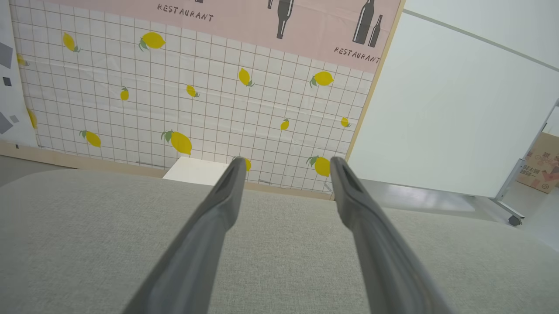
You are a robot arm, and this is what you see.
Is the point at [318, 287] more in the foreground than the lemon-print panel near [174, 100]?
yes
